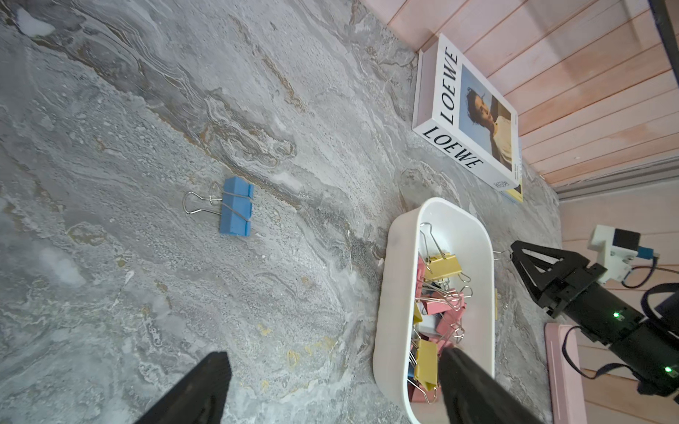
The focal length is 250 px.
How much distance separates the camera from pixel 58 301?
0.169 metres

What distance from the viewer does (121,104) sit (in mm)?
211

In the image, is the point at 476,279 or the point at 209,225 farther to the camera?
the point at 476,279

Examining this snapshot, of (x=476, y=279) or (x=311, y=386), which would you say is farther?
(x=476, y=279)

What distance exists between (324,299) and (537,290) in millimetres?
338

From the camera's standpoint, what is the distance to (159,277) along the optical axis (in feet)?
0.663

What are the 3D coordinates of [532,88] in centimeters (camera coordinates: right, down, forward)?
(38.7, -23.2, 51.1)

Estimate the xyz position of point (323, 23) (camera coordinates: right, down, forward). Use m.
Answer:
(-0.023, -0.247, 0.352)

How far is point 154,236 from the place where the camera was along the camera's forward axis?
0.205 metres

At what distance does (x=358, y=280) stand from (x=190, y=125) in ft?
0.788

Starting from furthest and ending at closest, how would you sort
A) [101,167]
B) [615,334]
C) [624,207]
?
[624,207], [615,334], [101,167]

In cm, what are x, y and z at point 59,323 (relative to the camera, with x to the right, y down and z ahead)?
(-19.7, 7.3, 16.7)

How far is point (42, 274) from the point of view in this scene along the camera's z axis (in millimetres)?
168

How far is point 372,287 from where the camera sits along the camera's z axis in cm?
31.6

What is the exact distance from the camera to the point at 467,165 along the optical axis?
46.7cm

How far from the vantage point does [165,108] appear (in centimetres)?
22.8

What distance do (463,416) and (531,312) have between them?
58.7cm

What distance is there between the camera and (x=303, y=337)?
0.843 ft

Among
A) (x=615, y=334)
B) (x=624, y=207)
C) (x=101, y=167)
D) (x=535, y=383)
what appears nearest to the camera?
(x=101, y=167)

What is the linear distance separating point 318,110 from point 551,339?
639 mm

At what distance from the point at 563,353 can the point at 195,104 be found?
743 mm

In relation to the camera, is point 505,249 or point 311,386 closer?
point 311,386

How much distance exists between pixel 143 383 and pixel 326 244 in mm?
194
